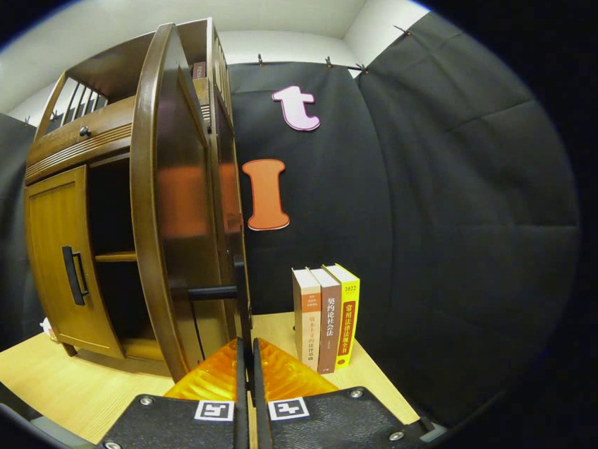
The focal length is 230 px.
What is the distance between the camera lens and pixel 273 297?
93.6cm

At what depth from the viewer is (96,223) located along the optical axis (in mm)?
357

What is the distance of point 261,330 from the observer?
0.769m

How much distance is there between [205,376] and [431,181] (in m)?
0.970

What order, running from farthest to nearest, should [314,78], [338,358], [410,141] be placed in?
[314,78]
[410,141]
[338,358]

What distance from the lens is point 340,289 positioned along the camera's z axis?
45.2 cm

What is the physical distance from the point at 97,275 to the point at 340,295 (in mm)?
533

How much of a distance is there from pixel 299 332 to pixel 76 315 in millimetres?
593

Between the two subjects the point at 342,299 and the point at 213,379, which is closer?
the point at 213,379

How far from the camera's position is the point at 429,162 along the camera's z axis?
795mm

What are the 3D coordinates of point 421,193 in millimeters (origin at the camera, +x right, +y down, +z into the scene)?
(531, -151, 855)

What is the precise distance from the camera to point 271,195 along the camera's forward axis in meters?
0.912

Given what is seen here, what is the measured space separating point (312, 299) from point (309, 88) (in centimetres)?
111.4

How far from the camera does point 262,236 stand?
922 mm

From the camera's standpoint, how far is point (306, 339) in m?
0.470

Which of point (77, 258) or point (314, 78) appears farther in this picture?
point (314, 78)

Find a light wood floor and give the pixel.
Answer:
(71,383)

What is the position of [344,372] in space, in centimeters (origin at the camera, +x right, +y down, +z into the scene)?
(14.8, 42.2, 46.1)
